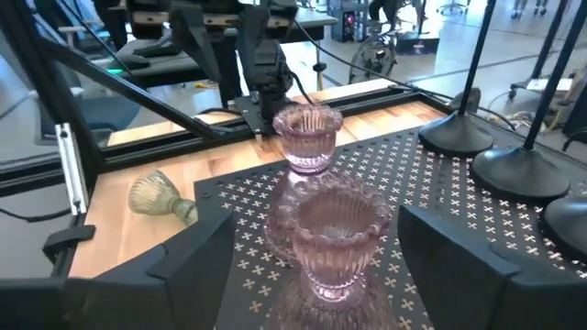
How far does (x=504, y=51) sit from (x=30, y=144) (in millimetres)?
5167

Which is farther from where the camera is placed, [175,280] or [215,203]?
[215,203]

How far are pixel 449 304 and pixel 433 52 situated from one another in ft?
15.064

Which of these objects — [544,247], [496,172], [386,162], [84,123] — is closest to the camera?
[544,247]

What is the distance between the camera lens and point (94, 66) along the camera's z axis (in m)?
0.464

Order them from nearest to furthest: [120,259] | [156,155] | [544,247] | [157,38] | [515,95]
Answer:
1. [544,247]
2. [157,38]
3. [120,259]
4. [156,155]
5. [515,95]

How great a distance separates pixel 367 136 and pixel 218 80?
38.0 cm

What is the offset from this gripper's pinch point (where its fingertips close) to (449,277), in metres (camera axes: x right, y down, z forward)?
(0.031, 0.010, -0.033)

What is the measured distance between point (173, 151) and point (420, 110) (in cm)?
54.9

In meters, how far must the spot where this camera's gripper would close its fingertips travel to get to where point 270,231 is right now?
0.109

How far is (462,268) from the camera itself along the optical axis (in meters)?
0.072

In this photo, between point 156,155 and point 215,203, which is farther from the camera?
point 156,155

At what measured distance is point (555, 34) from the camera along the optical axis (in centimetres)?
252.3

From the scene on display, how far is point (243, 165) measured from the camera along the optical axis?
54.0cm

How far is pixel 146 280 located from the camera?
0.056m

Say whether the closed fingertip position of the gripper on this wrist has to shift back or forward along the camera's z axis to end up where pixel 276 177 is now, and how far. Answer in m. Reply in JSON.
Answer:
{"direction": "forward", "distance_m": 0.166}

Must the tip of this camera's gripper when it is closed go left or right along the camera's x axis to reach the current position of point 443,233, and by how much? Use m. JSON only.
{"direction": "right", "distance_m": 0.031}

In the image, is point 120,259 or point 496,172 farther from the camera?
point 120,259

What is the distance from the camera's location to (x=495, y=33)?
4.342m

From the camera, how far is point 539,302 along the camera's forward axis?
5.3 cm

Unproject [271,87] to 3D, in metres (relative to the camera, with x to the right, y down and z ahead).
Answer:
(-0.038, -0.158, 0.594)

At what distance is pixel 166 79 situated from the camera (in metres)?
0.923

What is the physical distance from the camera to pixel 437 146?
288mm

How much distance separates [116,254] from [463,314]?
0.422 meters

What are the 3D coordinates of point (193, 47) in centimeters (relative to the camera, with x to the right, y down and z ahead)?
(-10.3, -12.5, 31.0)

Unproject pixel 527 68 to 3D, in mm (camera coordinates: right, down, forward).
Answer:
(2604, -1079, 3216)

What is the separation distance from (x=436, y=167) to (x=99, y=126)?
212.8 cm
